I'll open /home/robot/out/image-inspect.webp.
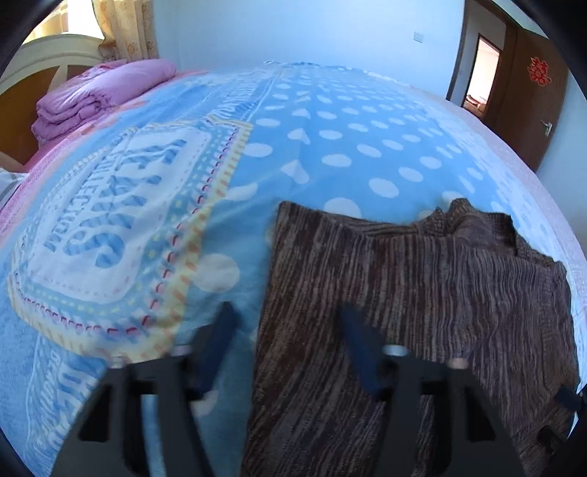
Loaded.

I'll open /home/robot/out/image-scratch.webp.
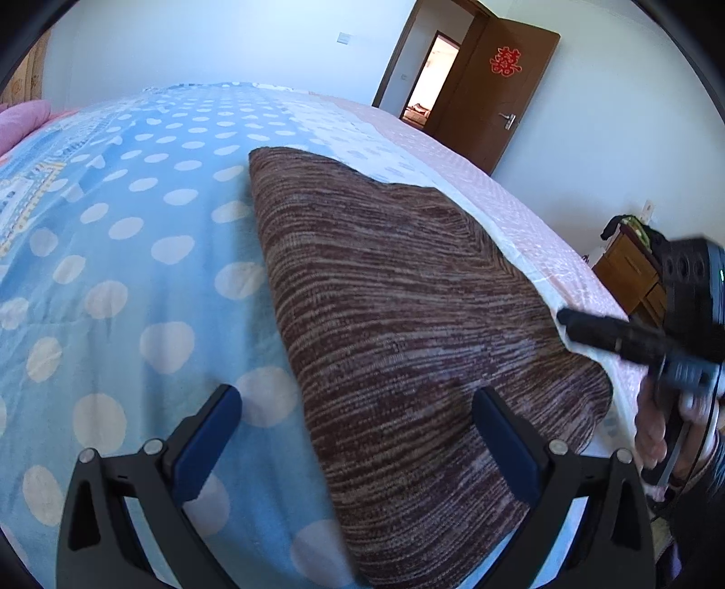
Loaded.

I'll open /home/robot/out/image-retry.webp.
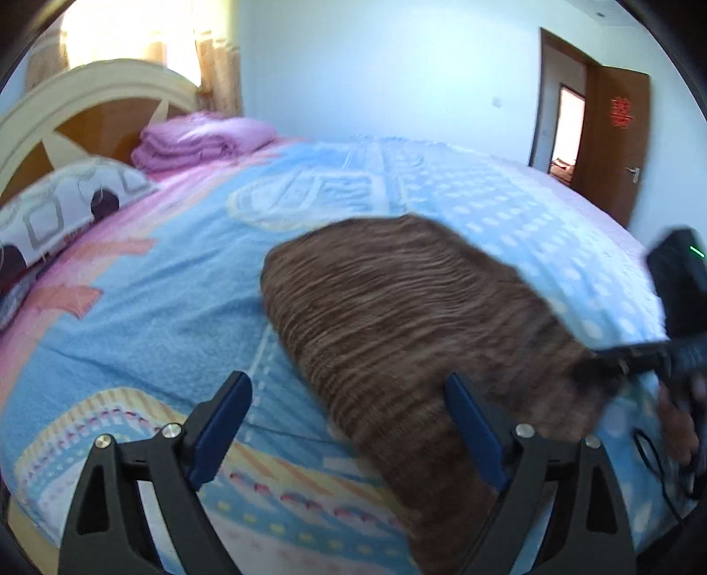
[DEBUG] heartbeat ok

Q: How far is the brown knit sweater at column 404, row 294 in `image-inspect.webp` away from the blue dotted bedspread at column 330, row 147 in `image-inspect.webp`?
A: ~17.6cm
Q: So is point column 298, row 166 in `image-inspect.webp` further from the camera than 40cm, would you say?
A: No
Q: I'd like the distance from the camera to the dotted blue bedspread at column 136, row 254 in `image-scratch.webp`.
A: ~13.5cm
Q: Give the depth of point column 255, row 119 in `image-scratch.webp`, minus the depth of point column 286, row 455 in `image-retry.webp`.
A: 27.9cm
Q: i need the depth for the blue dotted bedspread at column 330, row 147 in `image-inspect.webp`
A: ~22.4cm
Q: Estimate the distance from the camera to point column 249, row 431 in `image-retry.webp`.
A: ~12.6cm
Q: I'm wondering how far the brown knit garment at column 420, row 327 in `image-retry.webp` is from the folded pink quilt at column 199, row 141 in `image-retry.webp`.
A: ~93.9cm
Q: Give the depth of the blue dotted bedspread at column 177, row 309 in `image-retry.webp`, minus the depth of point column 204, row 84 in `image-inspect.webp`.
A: -26.3cm
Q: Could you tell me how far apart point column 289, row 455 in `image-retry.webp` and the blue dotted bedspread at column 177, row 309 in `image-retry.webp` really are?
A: ~14.8cm
